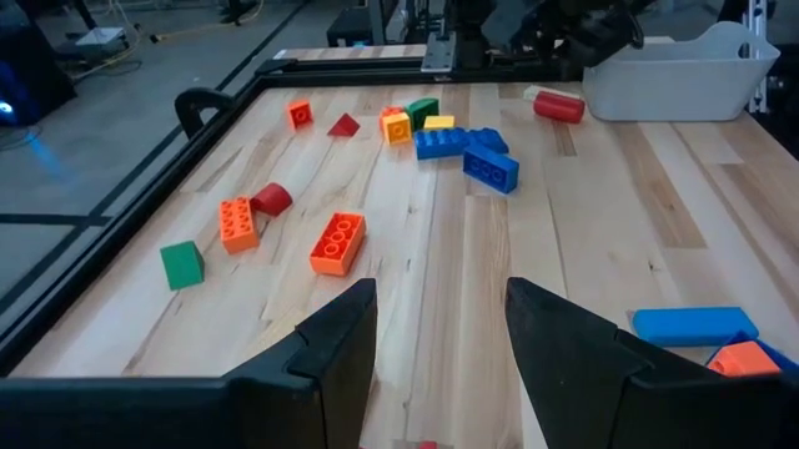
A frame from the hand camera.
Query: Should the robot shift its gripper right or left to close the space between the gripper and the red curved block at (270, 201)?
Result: left
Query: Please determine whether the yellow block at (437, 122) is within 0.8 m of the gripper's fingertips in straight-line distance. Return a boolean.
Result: True
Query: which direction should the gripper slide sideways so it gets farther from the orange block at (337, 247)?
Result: right
